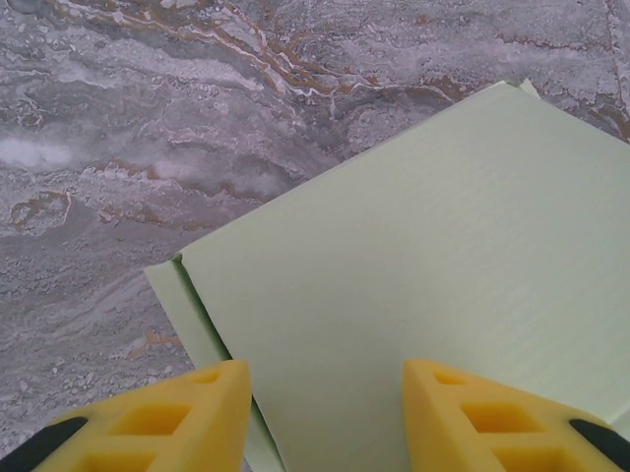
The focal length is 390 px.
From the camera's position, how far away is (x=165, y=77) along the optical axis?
173 millimetres

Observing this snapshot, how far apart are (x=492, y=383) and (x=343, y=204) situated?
0.069m

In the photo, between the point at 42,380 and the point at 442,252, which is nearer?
the point at 442,252

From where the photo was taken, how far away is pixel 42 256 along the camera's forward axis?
150mm

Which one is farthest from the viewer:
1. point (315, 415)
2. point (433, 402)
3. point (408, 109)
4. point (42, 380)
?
point (408, 109)

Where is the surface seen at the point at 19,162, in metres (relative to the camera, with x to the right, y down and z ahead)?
(-0.122, -0.030, 0.155)

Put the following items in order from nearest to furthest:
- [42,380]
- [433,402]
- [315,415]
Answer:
[433,402], [315,415], [42,380]

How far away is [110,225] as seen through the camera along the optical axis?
0.157 metres

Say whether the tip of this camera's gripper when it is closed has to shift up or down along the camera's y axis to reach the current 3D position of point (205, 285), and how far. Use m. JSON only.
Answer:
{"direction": "up", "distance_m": 0.020}

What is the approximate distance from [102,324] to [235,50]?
0.440ft

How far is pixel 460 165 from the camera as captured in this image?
129 millimetres

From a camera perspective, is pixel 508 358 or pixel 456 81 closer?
pixel 508 358

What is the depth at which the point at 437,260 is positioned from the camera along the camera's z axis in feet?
0.371

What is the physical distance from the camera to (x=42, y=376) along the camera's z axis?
0.467ft

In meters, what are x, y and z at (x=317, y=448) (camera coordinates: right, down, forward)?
(-0.001, 0.052, 0.093)

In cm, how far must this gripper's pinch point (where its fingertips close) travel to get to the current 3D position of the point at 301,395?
1.0

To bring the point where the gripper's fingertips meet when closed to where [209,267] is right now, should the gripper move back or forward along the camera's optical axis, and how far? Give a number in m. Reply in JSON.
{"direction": "forward", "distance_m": 0.024}

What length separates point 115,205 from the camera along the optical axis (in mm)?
159

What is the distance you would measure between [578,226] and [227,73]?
155 mm

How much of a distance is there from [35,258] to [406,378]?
0.482 feet

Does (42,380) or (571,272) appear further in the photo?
(42,380)

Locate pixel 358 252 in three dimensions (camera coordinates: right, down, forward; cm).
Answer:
(1.2, 0.5, 11.6)

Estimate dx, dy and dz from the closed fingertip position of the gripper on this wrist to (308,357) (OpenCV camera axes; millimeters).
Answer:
(-4, -3, 10)

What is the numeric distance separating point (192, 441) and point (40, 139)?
0.514ft

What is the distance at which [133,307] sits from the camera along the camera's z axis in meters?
0.153

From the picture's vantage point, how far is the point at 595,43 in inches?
8.79

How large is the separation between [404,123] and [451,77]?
0.040 metres
